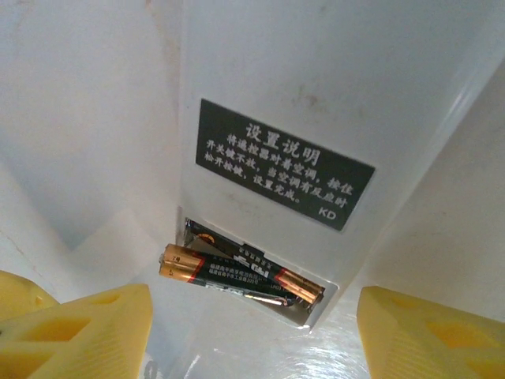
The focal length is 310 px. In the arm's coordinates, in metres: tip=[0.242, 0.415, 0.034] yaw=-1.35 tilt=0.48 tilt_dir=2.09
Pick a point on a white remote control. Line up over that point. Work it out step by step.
White remote control: at (331, 87)
Where the gripper would land: (258, 294)
Offset right in the picture ≈ 0.014 m
Offset up in the picture ≈ 0.066 m
Picture right, in the arm's axes = (cos(yaw), sin(yaw)) = (cos(-1.35), sin(-1.35)) = (0.219, -0.976)
Picture up, in the arm's axes = (-sin(yaw), cos(yaw)) = (0.976, 0.219)
Move = offset right × picture right + offset up × picture up = 0.014 × (0.219, -0.976) + 0.066 × (0.976, 0.219) = (0.067, 0.001) m
Goal = tip + move = (0.242, 0.415) + (0.067, 0.001) = (0.309, 0.416) m
Distance to move = √(0.067² + 0.001²) = 0.067 m
Lined up to begin with (within 0.02 m)? 0.067 ≥ 0.02, so no
